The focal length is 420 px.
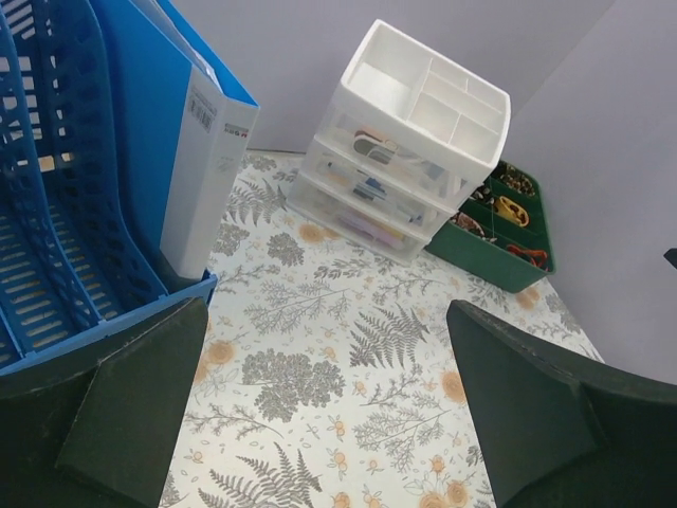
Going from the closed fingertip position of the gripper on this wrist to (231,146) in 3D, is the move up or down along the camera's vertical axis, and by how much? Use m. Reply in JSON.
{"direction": "up", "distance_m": 0.093}

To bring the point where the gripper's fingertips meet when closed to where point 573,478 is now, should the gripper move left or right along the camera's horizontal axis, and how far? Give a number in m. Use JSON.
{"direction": "right", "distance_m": 0.046}

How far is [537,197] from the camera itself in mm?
875

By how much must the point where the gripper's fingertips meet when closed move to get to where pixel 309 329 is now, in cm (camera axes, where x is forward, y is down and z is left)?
(40.7, 7.8, 2.6)

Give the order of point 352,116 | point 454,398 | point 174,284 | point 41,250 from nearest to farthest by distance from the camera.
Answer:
point 174,284 < point 41,250 < point 352,116 < point 454,398

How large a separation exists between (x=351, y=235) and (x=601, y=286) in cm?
51.8

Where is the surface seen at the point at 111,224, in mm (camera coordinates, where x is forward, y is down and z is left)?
(405, -32, 215)

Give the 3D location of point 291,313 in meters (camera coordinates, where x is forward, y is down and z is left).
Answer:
(0.561, 0.075, 0.052)

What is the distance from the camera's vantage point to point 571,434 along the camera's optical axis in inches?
2.94

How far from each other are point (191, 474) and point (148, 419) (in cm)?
35.8

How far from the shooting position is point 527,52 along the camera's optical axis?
80.3 centimetres

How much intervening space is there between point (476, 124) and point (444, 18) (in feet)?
0.81

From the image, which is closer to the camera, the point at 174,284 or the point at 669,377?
the point at 174,284

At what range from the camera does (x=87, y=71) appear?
322 mm

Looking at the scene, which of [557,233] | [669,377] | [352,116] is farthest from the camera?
[557,233]

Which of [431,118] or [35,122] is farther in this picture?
[431,118]

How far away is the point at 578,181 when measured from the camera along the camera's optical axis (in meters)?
0.83

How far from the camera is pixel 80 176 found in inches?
16.49

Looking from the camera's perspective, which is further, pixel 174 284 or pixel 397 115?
pixel 397 115

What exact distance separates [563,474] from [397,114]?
54.9cm

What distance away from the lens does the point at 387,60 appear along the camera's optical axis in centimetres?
63.0

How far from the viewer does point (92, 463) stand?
79mm

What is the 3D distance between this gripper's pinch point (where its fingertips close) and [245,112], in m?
0.16

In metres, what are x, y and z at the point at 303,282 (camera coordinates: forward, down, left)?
(0.601, 0.035, 0.039)

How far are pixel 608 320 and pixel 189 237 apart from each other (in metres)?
0.81

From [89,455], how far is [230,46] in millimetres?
628

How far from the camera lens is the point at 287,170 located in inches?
28.96
